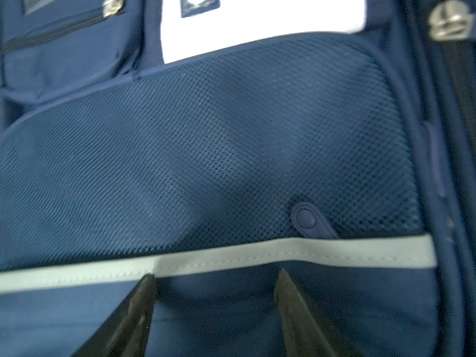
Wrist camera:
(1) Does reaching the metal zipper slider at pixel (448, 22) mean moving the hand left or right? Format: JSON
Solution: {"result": "right"}
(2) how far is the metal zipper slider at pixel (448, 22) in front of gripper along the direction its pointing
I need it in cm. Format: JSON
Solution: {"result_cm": 2.8}
